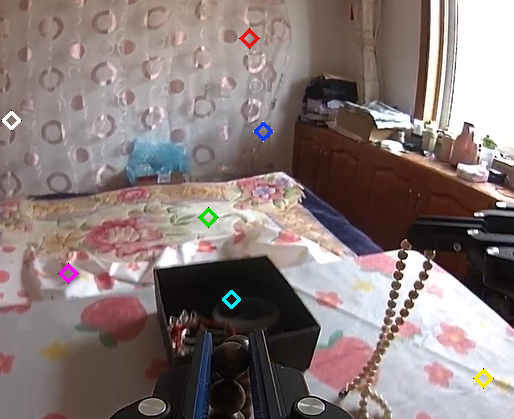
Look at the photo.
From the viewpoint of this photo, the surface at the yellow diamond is 0.9 feet away.
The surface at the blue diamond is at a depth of 7.6 feet.
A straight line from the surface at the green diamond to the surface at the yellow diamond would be 3.6 feet long.
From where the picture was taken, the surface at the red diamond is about 6.7 feet away.
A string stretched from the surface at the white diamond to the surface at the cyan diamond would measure 6.5 feet.
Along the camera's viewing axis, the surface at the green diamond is 4.2 feet out.
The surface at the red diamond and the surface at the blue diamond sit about 2.1 feet from each other.
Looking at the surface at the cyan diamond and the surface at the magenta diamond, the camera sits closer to the surface at the cyan diamond.
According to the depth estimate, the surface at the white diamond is 5.3 feet from the camera.
